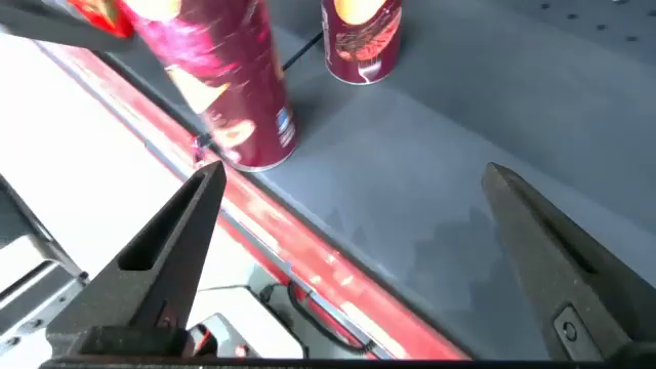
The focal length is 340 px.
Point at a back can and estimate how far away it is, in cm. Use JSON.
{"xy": [361, 37], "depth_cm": 25.7}
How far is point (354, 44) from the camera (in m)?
0.26
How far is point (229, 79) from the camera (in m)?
0.17
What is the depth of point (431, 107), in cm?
28.4
